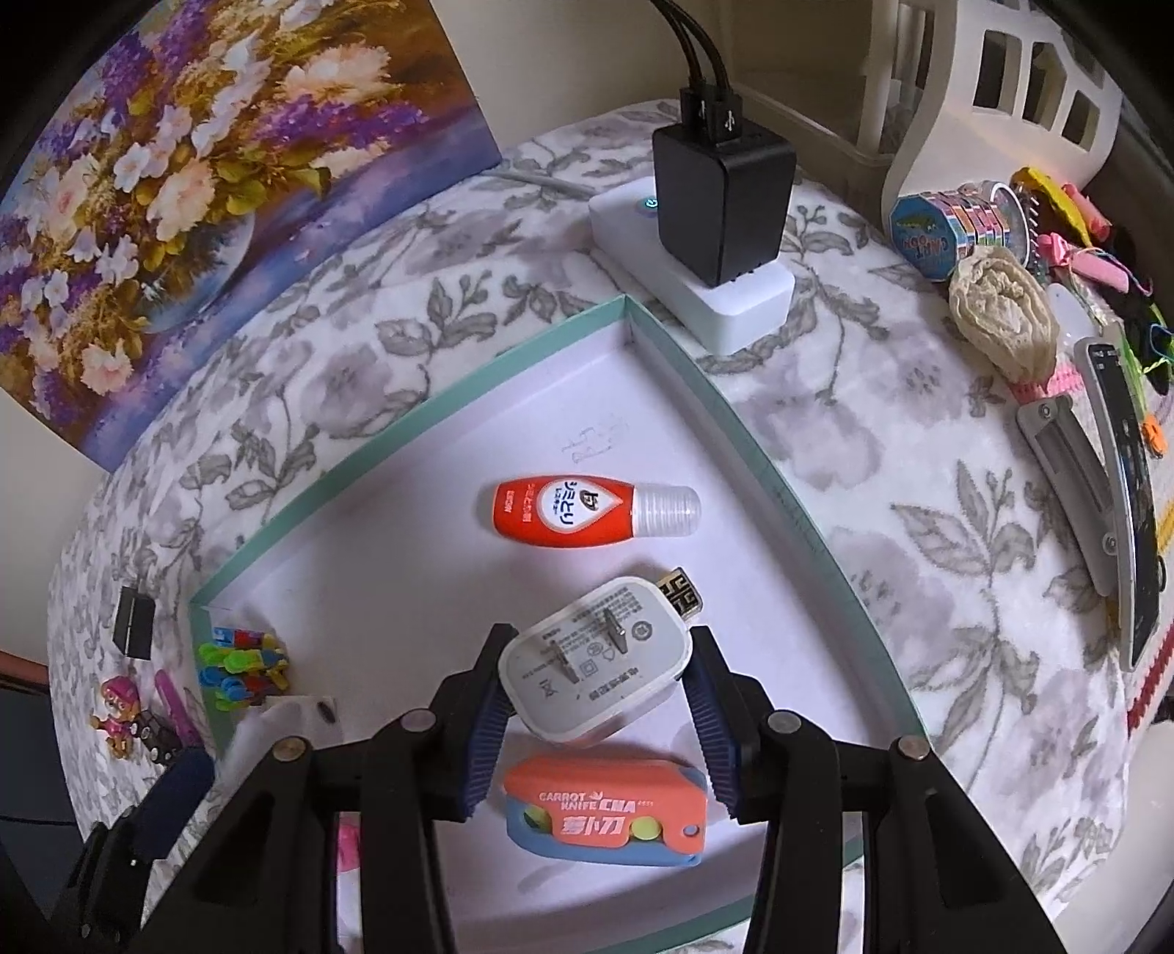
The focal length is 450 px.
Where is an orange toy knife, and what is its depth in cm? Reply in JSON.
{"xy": [604, 807], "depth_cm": 12.5}
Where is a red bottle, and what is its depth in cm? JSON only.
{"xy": [587, 511], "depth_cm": 15.7}
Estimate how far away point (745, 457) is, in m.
0.156
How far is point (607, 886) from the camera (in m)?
0.134
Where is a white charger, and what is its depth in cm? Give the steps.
Position in the image: (594, 674)
Endpoints: (515, 712), (680, 614)
Apparent span = √((680 - 515)² + (712 - 614)²) = 192 px
Real span ≈ 4.4 cm
Depth = focal length × real span / apparent span = 450 × 4.4 / 192 = 10.3 cm
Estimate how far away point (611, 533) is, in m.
0.158
